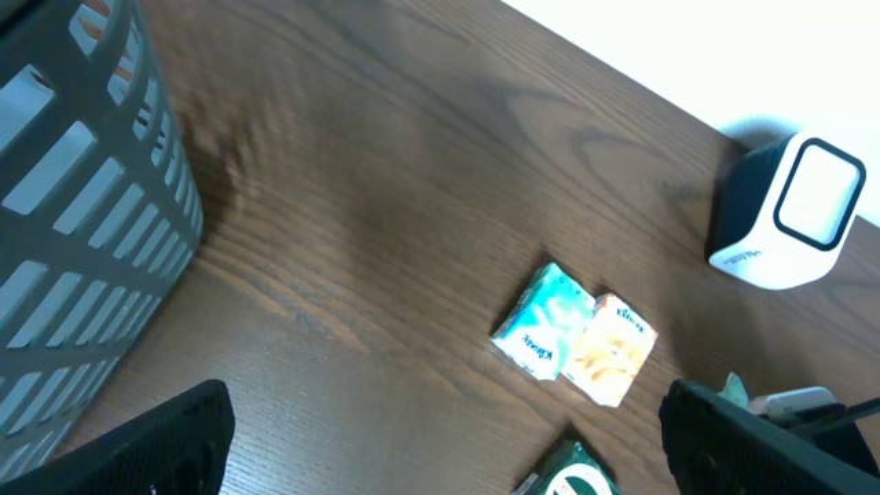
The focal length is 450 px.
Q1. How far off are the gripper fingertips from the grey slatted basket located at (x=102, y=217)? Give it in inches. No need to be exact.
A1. Roughly 6 inches

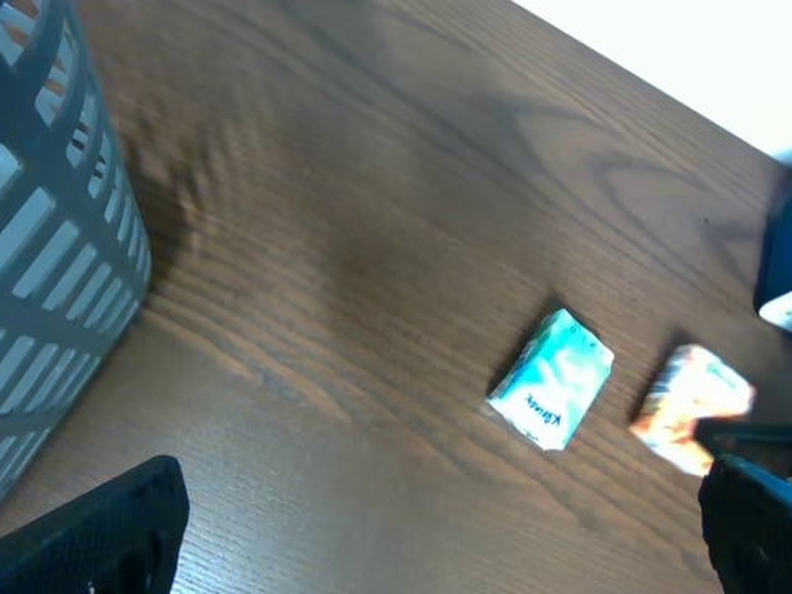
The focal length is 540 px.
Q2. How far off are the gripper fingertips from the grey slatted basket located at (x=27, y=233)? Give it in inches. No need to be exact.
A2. Roughly 7 inches

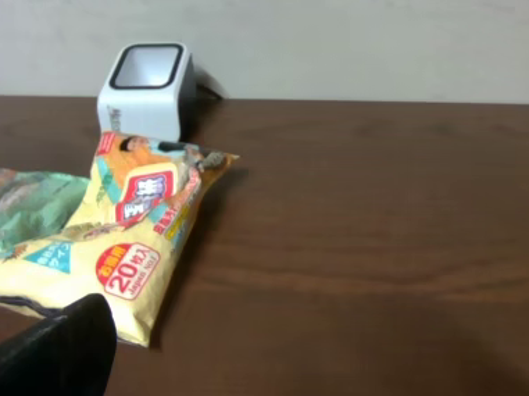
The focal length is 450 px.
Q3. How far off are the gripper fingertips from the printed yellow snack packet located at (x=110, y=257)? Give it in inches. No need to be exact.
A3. Roughly 10 inches

